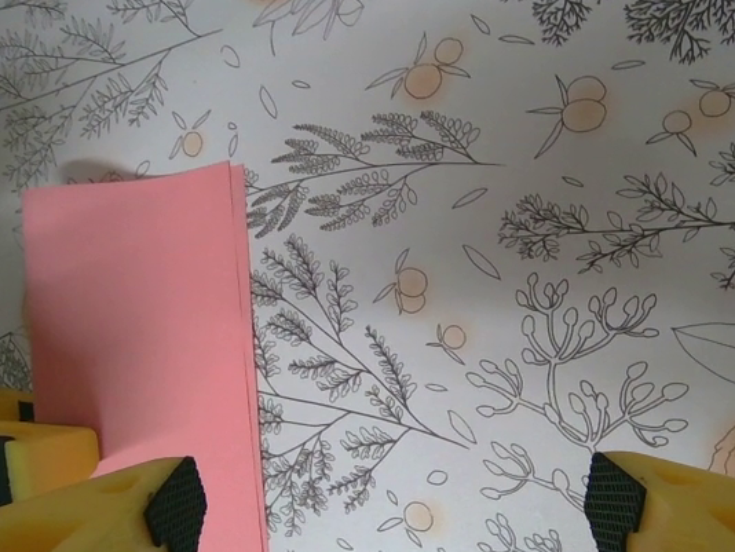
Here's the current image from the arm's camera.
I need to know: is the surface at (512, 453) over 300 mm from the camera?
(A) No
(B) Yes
A
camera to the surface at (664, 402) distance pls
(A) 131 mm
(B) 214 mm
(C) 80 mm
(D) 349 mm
A
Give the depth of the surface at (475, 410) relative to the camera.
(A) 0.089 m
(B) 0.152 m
B
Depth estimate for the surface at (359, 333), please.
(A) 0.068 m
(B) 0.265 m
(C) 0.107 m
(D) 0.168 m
D
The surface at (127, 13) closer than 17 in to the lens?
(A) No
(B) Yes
B
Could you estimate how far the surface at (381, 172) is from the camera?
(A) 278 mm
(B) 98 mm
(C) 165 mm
C
